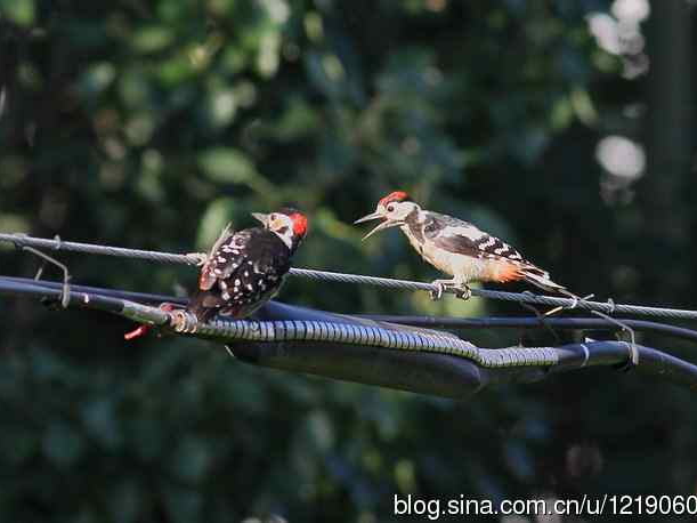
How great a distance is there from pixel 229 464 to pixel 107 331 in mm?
2826

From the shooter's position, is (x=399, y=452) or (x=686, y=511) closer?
(x=399, y=452)

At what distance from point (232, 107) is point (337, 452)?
2.26 meters

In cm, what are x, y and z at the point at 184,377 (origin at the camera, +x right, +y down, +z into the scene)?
(-85, 60, 2033)

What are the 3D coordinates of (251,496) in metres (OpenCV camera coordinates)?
(-0.52, 1.25, 20.97)

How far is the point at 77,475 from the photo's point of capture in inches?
807

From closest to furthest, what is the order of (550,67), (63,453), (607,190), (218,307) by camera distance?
1. (218,307)
2. (63,453)
3. (550,67)
4. (607,190)

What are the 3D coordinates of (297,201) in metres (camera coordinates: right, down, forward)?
(-0.26, -0.31, 20.23)

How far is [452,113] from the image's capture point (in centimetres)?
2397

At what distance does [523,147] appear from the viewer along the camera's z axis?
905 inches

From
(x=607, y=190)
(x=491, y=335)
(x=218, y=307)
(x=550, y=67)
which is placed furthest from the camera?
(x=607, y=190)

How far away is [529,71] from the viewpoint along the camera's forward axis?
23312mm

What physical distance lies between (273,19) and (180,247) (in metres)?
2.35

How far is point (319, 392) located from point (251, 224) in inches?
60.0

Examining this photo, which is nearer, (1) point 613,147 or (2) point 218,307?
(2) point 218,307

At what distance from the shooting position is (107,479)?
67.0 ft

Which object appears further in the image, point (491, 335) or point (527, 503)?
point (527, 503)

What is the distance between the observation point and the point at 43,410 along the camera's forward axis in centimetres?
2006

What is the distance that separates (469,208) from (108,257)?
1.99 meters

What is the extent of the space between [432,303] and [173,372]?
4.60 feet

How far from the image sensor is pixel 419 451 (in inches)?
885

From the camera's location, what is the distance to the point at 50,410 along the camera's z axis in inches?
789

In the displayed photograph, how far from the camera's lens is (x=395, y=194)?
16375 mm
